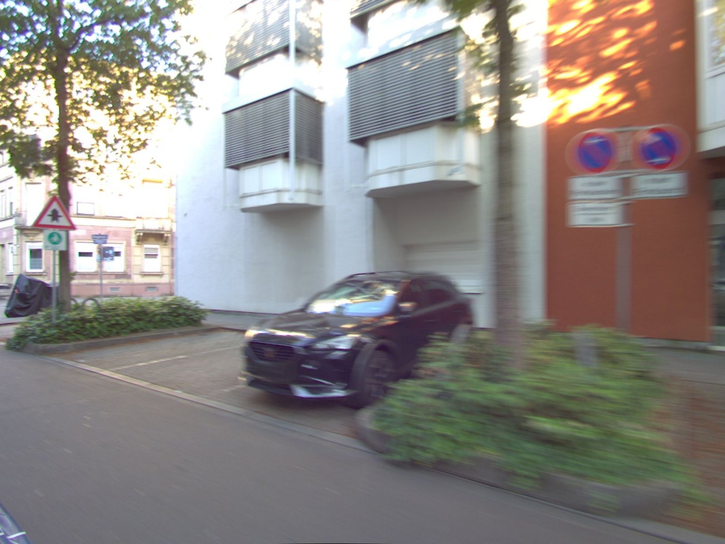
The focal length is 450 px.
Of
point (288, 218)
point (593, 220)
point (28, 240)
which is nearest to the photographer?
point (593, 220)

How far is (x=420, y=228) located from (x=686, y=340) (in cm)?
768

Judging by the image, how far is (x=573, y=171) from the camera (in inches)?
370

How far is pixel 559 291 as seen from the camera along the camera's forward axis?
9.53 meters

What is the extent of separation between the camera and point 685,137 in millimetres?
6076

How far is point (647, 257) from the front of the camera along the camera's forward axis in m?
8.73

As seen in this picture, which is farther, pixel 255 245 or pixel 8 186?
pixel 8 186

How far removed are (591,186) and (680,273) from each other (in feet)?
12.0

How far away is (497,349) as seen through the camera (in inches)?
335

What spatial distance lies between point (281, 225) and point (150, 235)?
17744 mm

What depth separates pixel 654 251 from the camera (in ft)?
28.4

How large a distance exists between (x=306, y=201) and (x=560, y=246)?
6.47m

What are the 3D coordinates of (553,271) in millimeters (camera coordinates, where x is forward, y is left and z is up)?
(9626, -3958, 13)

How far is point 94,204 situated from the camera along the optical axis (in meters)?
28.4

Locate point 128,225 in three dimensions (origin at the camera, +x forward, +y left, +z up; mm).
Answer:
(29453, 15716, 3018)

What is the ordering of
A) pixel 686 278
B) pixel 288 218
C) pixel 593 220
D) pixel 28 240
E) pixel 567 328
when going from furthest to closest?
pixel 28 240, pixel 288 218, pixel 567 328, pixel 686 278, pixel 593 220

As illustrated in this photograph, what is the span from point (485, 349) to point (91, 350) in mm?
7847

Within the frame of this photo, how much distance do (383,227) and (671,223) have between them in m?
6.03

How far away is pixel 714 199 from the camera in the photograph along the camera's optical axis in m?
8.21

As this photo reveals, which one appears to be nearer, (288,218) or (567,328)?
(567,328)

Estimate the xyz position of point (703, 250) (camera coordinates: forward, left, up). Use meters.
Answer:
(8.24, -5.95, 0.36)

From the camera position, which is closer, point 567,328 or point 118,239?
point 567,328

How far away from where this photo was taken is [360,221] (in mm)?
12096
